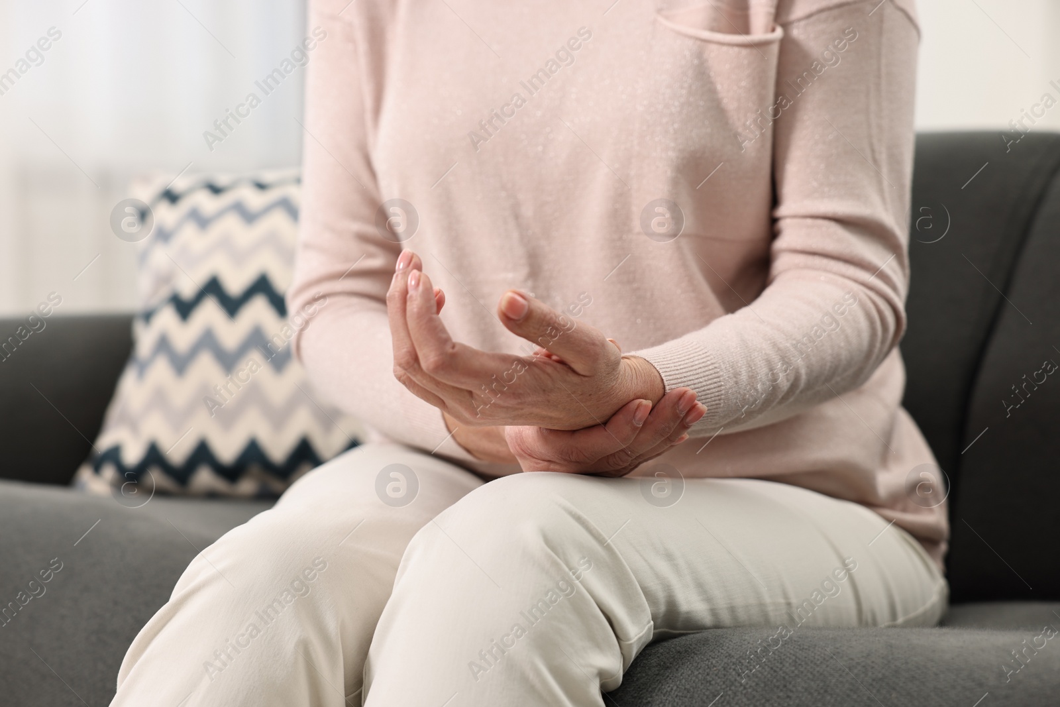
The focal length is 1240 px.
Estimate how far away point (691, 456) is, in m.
1.057
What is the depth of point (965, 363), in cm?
136.5
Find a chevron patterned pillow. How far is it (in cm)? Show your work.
Pixel: (214, 352)
Endpoints: (201, 492), (233, 177)
Apparent size = √((233 − 201)² + (492 − 177)²) = 317 px
Actual size ≈ 41.0 cm
Depth = focal length × actual size / apparent size = 1240 × 41.0 / 317 = 160.4 cm
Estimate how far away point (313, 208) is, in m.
1.243
